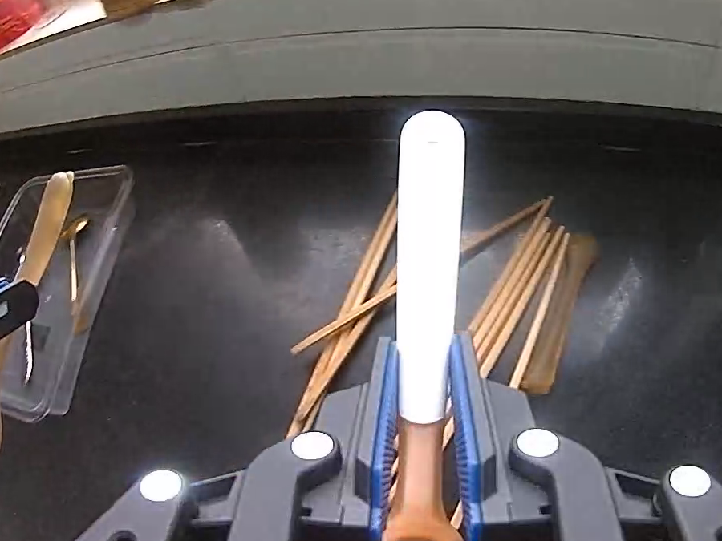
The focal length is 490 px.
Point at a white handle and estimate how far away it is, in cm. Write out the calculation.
Position in the image: (432, 140)
Edge pixels: (425, 423), (433, 111)
Span in the image = √((433 − 425)² + (423 − 111)²) = 312 px
True span ≈ 8.8 cm
Distance from the camera = focal length × true span ÷ span in the image = 490 × 8.8 ÷ 312 = 13.8 cm
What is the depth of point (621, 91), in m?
0.405
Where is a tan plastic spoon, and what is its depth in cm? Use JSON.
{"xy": [58, 209], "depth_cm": 18.5}
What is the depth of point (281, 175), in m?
0.459
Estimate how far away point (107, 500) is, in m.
0.284
